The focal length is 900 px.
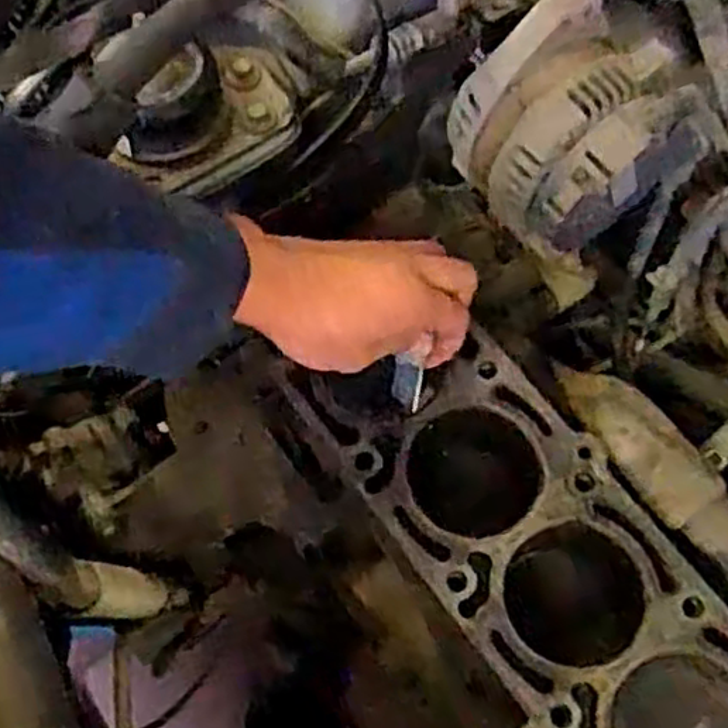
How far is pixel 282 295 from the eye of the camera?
0.476m

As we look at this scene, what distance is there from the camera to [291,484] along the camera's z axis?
24.57 inches

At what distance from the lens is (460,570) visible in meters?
0.546

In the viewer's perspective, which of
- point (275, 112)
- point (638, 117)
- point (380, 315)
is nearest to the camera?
point (380, 315)

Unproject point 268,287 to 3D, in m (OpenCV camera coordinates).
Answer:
(-0.050, -0.040, 0.470)

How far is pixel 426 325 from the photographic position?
534 mm

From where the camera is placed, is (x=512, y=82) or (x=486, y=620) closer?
(x=486, y=620)

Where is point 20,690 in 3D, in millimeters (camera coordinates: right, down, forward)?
(-155, 148, 403)

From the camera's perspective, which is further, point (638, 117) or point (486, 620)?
point (638, 117)

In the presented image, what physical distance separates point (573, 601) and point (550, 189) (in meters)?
0.283

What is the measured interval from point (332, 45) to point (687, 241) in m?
0.316

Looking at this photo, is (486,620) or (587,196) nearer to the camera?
(486,620)

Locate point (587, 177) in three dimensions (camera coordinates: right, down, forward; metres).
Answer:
(0.149, -0.125, 0.604)

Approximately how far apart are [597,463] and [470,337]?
0.365 feet

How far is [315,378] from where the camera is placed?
58.0 centimetres

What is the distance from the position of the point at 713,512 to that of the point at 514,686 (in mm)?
160

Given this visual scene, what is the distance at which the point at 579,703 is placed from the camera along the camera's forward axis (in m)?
0.516

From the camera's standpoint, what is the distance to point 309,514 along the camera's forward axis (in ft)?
2.084

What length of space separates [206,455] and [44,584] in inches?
5.86

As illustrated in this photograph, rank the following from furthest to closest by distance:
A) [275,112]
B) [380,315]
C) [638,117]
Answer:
[275,112] → [638,117] → [380,315]

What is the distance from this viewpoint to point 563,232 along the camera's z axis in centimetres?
66.3

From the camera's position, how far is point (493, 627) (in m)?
0.530

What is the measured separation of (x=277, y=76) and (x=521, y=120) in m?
0.201
